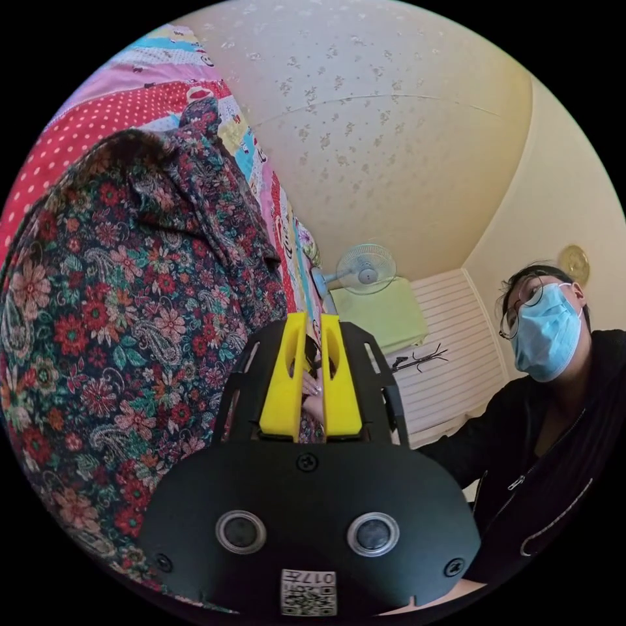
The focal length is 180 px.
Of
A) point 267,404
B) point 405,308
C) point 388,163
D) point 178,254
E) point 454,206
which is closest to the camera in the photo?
point 267,404

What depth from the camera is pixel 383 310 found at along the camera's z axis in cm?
208.3

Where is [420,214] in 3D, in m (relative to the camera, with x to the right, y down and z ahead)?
(0.926, -0.942, 1.341)

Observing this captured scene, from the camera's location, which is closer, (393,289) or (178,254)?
(178,254)

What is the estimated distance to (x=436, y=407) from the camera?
1911mm

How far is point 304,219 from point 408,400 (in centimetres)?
226.1

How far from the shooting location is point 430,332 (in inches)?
87.48

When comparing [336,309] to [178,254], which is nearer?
[178,254]

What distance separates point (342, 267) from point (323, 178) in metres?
0.621

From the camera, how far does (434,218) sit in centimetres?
138.9

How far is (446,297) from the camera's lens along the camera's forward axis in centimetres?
232.6

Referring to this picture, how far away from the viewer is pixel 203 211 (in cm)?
18.8

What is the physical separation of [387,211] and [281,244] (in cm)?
107.9

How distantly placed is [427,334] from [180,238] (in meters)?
2.402

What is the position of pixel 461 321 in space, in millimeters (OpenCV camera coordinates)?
(2091, 23, 2188)

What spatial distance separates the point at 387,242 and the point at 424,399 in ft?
6.259

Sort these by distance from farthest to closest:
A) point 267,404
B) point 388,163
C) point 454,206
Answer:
point 454,206, point 388,163, point 267,404

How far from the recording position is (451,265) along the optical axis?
7.457ft

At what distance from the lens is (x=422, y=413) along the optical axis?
192.5cm

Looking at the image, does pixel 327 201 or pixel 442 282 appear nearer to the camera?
pixel 327 201

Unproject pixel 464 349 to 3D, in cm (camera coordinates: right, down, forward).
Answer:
(206.5, 41.4, 206.9)

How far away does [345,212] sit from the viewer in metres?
1.233

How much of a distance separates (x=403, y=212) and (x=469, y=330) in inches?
78.75
